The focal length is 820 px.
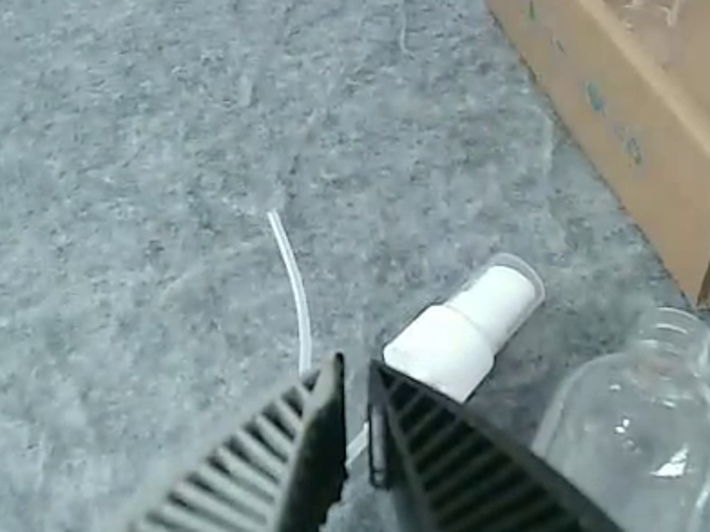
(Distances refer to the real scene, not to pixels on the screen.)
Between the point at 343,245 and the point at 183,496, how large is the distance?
6.05 inches

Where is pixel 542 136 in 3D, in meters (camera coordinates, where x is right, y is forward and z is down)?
(0.061, 0.262, -0.042)

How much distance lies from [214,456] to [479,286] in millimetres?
121

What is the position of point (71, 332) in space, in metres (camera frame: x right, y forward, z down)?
(-0.080, 0.241, 0.019)

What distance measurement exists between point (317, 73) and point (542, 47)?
0.082 m

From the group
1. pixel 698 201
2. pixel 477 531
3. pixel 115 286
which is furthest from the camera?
pixel 115 286

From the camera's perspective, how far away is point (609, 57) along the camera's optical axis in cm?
21.5

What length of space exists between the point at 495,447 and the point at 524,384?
0.107m

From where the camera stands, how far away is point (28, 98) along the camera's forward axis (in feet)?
1.014

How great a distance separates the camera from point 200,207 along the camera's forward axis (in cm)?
26.3

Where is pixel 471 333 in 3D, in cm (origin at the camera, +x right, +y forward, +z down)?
(2.9, 20.0, 1.7)

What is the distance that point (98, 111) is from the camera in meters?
0.299

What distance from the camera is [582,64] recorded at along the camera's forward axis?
234 mm

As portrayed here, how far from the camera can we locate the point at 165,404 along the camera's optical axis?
22.2 cm

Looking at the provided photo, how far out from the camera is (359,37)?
12.04 inches

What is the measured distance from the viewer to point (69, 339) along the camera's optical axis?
0.239m

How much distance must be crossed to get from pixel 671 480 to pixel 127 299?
0.156 meters

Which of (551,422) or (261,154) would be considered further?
(261,154)

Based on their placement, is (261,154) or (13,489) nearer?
(13,489)

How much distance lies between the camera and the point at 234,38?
31.5 centimetres

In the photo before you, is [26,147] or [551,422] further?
[26,147]

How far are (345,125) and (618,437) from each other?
13.9 centimetres

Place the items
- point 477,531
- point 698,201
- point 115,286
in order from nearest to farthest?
point 477,531 < point 698,201 < point 115,286
